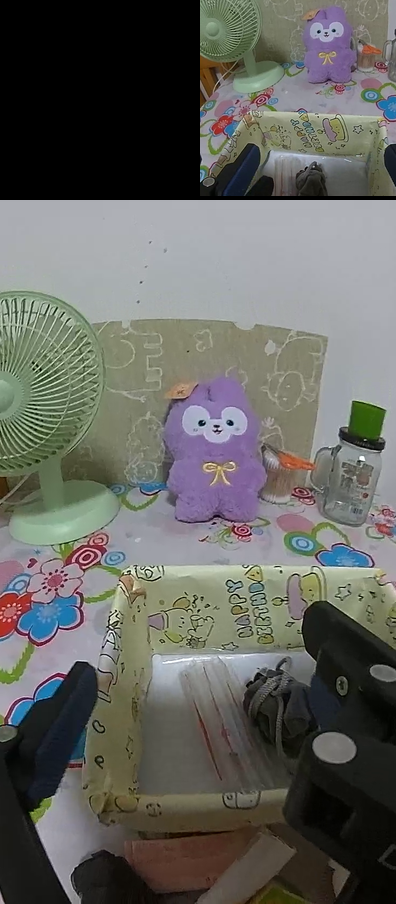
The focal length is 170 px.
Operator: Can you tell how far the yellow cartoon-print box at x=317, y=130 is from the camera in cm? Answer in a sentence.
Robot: That's 23.4 centimeters.
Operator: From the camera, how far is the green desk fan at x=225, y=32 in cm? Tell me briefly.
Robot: Roughly 34.5 centimeters from the viewpoint.
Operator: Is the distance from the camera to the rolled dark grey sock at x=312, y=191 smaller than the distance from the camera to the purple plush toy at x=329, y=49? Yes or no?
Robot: Yes.
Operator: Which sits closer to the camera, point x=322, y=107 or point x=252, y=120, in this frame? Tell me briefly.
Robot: Point x=252, y=120, by the look of it.
